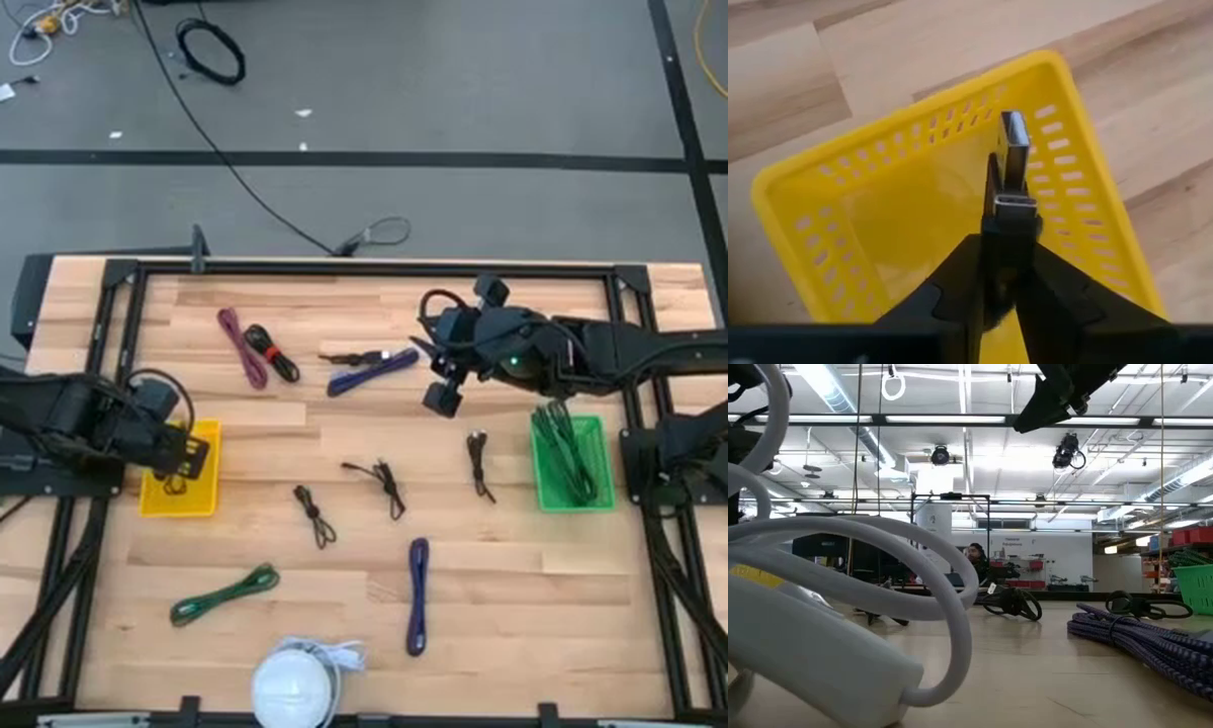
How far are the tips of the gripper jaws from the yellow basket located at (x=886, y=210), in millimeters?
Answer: Approximately 80 millimeters.
